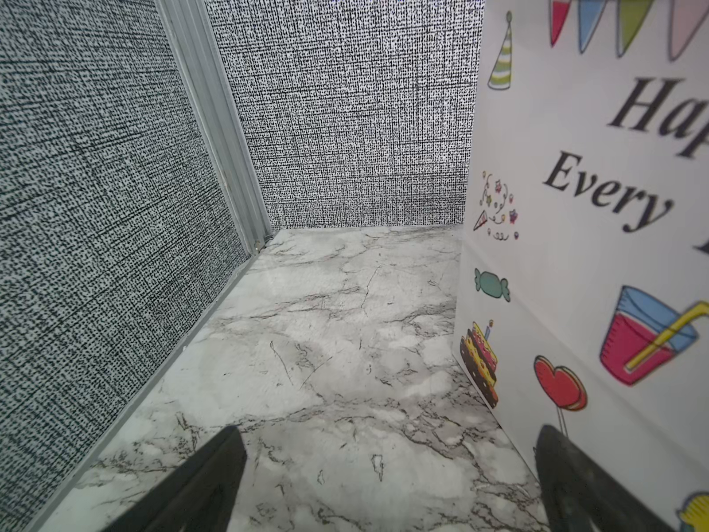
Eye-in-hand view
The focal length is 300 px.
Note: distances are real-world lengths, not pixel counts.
As the crow flies, pixel (305, 251) to pixel (457, 88) is 30 centimetres.
The actual distance between pixel (442, 194) and pixel (175, 271) is close to 39 centimetres.
From the viewpoint of this photo, pixel (175, 271) is 40 centimetres away.
From the lens, pixel (195, 300) is about 43 centimetres away.
Measured from the camera, pixel (545, 108) is 11 centimetres away.
Along the camera's viewing axis, pixel (457, 88) is 40 centimetres out.
